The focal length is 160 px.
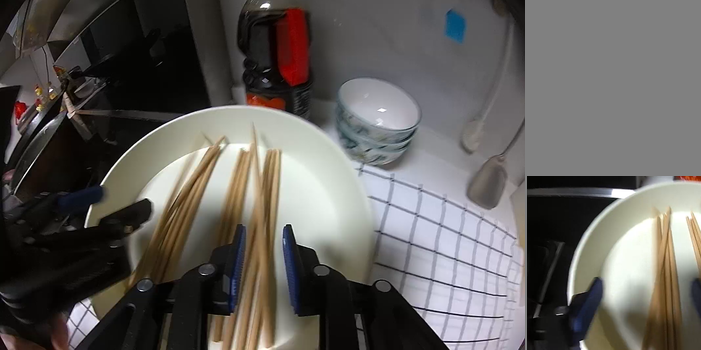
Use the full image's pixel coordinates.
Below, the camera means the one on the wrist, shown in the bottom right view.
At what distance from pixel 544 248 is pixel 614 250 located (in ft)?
0.471

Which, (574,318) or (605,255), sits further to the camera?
(605,255)

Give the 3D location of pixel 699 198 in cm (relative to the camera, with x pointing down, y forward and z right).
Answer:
(-9.8, 20.4, 13.0)

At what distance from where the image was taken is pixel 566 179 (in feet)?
1.041

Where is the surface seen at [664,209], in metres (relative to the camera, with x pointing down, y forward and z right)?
(-0.084, 0.226, 0.078)

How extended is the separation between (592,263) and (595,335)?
85 mm

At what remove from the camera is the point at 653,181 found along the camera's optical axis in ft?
1.040

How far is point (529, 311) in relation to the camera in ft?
0.741

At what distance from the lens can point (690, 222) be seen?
222mm

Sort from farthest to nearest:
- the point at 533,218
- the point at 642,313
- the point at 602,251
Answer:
the point at 533,218 > the point at 602,251 > the point at 642,313

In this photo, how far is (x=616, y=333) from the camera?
0.574 ft

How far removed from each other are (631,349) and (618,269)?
0.105 meters

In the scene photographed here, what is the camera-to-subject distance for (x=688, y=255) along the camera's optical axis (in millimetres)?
201

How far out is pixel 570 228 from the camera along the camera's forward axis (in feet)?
0.964

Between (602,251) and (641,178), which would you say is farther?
(641,178)

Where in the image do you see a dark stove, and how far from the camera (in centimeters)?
[544,221], 31.8 centimeters

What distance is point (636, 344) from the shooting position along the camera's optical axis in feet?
0.542

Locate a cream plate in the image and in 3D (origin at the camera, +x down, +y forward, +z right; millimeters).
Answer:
(621,211), at (-67, 200, 9)

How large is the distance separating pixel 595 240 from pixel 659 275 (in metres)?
0.091
